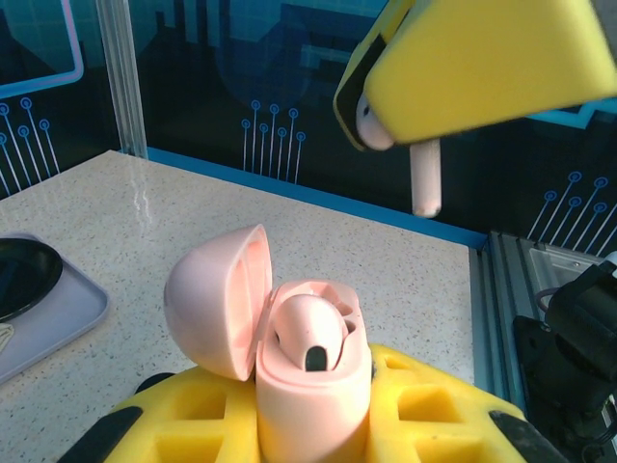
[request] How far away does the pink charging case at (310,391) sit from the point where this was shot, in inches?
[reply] The camera is 2.2 in from the pink charging case at (310,391).
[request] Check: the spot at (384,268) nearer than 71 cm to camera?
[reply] yes
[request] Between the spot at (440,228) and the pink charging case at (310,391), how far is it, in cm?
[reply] About 65.3 cm, straight-line.
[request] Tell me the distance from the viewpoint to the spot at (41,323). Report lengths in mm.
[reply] 388 mm or so.
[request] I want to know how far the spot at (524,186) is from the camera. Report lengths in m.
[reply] Looks like 0.600 m.
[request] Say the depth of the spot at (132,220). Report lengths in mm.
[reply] Its depth is about 564 mm.
